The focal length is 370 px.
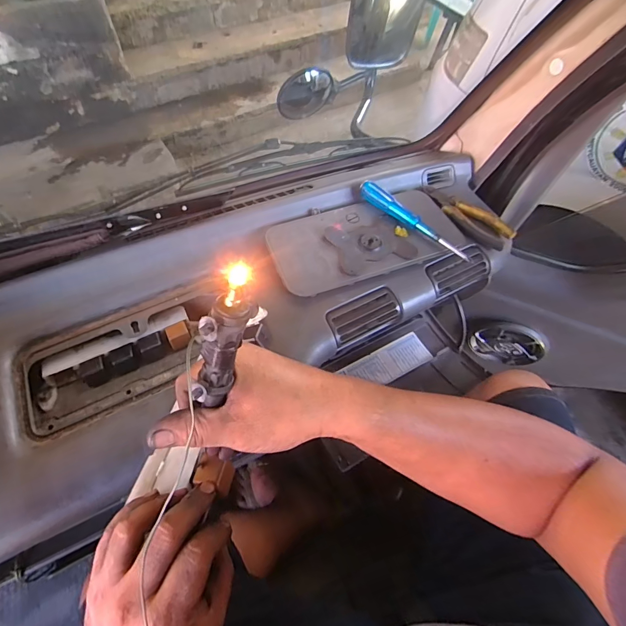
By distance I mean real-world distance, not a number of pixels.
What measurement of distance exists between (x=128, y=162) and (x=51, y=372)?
6.901 ft

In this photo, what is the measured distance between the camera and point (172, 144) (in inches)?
90.93

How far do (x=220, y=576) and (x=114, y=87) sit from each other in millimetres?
2828

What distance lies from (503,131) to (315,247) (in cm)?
37.2

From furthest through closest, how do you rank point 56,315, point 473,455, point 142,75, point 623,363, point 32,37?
1. point 142,75
2. point 32,37
3. point 623,363
4. point 56,315
5. point 473,455

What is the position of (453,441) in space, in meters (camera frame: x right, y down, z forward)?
(0.108, 0.098, 0.315)

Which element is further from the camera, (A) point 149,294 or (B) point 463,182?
(B) point 463,182

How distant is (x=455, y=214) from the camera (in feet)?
1.951

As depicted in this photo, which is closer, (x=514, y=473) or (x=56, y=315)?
(x=514, y=473)

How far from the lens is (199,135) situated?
2.346 m

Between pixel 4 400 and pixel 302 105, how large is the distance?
0.850m

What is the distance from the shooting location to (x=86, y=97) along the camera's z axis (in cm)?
215.9

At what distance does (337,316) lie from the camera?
50.9 centimetres

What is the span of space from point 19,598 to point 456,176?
1.256 m

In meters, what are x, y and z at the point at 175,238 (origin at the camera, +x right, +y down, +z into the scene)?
(-0.212, -0.116, 0.547)

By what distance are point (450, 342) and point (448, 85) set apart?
4.756ft

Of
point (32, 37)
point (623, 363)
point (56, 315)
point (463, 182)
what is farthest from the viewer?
point (32, 37)

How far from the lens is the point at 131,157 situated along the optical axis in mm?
2134

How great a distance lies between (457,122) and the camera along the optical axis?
678 mm

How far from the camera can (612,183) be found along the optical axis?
1337 mm

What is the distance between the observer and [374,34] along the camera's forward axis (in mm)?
968

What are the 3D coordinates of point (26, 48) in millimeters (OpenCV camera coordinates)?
(-1566, -1451, 1770)

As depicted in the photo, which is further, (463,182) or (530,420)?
(463,182)
